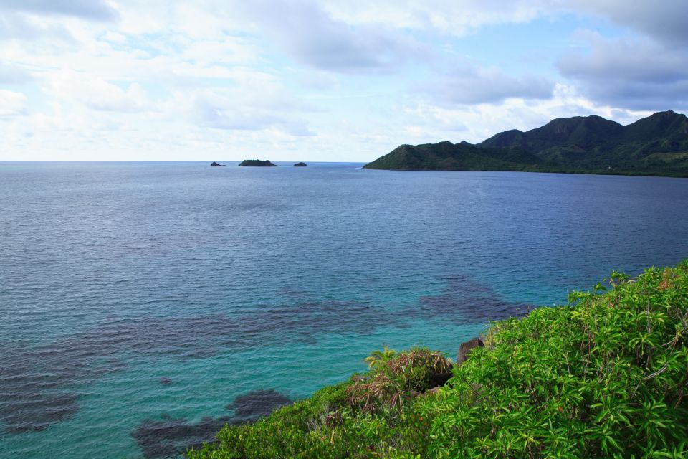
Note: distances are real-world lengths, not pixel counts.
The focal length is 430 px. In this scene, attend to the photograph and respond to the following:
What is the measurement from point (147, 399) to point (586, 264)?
54.5m

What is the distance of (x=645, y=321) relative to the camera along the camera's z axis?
10.0 m

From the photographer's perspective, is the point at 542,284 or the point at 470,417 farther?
the point at 542,284

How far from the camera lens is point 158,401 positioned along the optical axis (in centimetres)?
2559

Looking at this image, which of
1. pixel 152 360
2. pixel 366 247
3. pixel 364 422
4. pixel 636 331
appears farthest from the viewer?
pixel 366 247

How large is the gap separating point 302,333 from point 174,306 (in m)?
13.4

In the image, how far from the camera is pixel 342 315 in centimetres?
3900

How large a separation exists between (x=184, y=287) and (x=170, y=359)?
15805 mm

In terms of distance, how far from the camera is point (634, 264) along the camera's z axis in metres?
56.5

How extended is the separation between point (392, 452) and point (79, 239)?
2748 inches

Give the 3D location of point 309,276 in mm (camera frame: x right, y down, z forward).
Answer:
(-4017, 5539, 50250)

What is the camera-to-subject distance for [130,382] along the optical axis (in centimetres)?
2734

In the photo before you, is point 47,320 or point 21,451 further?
point 47,320

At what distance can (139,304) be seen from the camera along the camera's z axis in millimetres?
40094

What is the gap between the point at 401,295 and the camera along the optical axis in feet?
146

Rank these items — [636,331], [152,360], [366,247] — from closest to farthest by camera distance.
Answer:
[636,331]
[152,360]
[366,247]

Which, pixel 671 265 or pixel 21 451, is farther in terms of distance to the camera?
pixel 671 265

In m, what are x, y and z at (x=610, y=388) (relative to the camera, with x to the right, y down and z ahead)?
(5.37, 3.20, 8.59)

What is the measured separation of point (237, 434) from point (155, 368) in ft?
55.0

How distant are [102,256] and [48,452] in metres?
40.4

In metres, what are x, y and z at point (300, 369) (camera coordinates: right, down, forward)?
(-3.02, 9.76, 29.67)

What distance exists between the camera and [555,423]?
29.4 feet

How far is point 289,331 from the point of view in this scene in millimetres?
35312
